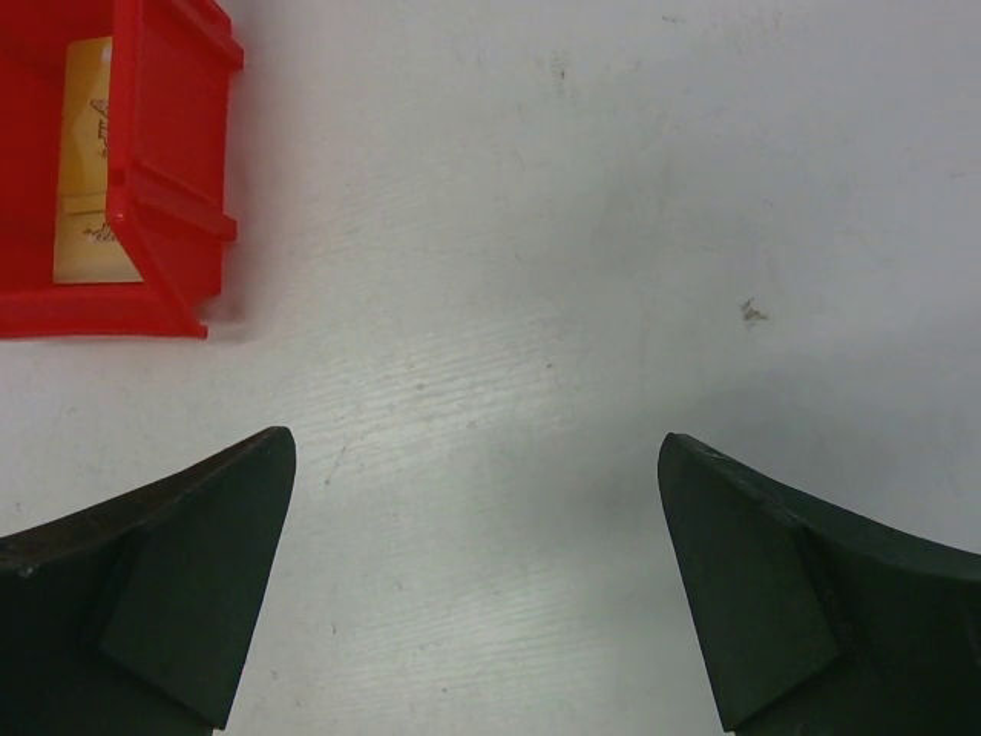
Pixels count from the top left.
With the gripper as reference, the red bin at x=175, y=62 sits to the left.
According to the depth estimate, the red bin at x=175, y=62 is 0.26 metres from the camera.
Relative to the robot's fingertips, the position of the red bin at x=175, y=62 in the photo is higher.
